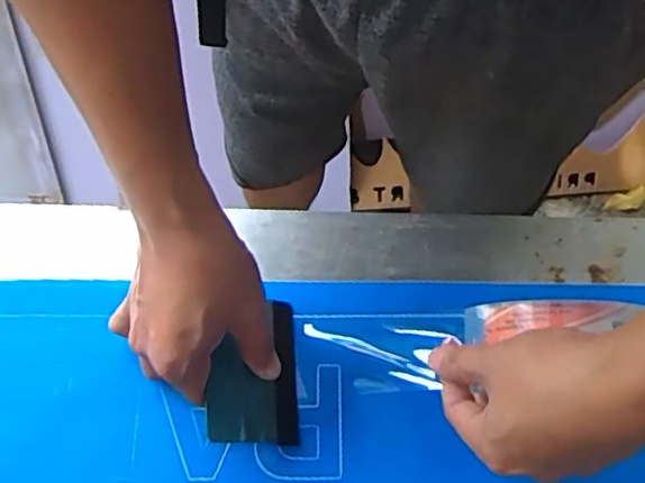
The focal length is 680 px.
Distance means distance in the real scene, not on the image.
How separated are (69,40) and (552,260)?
36.2 centimetres

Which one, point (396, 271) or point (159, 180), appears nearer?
point (159, 180)

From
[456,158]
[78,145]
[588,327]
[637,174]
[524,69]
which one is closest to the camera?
[588,327]

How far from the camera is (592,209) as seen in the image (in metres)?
1.38

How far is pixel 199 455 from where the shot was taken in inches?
17.80

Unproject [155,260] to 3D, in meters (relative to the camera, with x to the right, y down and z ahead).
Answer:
(-0.094, 0.010, 0.382)

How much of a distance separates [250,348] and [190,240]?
92mm

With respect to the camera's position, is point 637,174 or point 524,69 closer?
point 524,69

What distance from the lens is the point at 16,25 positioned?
107.9 centimetres

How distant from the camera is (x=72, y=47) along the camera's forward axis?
326 millimetres

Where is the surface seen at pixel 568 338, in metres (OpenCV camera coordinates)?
(0.115, 0.045, 0.317)

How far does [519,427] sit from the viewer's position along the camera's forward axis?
32.1cm

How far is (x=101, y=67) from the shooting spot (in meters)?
0.33

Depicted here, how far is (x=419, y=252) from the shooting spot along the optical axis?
509mm

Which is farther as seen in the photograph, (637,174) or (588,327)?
(637,174)

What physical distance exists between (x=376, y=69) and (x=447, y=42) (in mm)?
62

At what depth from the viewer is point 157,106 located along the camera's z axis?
35.2cm

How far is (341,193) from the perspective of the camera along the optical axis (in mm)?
1268

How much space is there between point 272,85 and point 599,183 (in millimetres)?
935

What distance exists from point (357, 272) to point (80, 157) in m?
0.84

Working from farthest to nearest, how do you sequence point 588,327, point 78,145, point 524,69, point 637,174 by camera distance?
point 637,174 > point 78,145 > point 524,69 > point 588,327

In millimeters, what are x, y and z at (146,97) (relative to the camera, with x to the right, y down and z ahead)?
(-90, -74, 347)

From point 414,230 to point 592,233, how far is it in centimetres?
13.5
